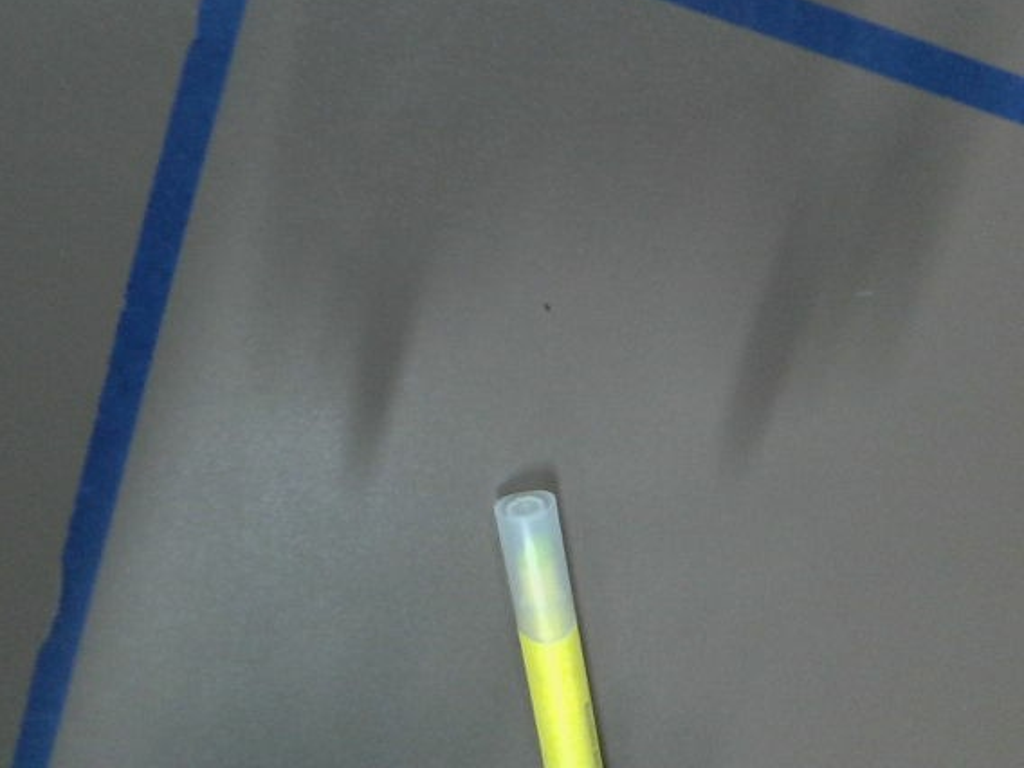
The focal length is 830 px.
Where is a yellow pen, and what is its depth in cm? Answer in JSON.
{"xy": [532, 556], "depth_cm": 20.7}
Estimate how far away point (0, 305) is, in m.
0.198
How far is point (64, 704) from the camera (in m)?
0.225
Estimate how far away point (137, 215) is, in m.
0.194
